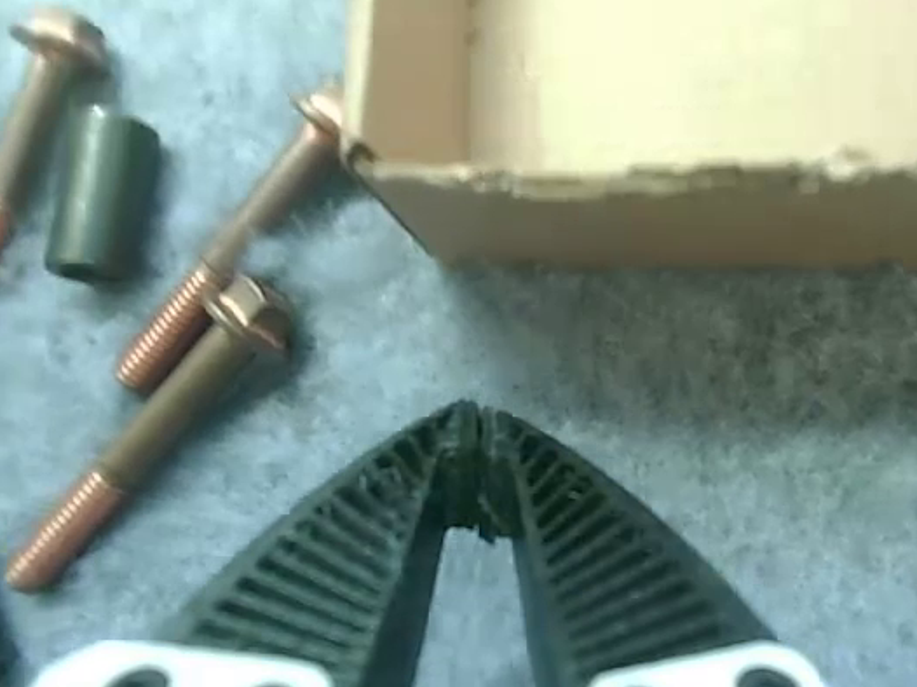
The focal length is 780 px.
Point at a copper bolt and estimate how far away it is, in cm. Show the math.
Pixel: (309, 154)
Edge pixels: (138, 390), (336, 99)
Size in the image = sqrt((336 - 138)^2 + (390 - 99)^2) = 352 px
Actual size ≈ 7.2 cm
Depth = focal length * actual size / size in the image = 780 * 7.2 / 352 = 16.0 cm
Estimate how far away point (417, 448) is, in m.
0.11
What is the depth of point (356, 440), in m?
0.16
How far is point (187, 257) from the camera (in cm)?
17.1
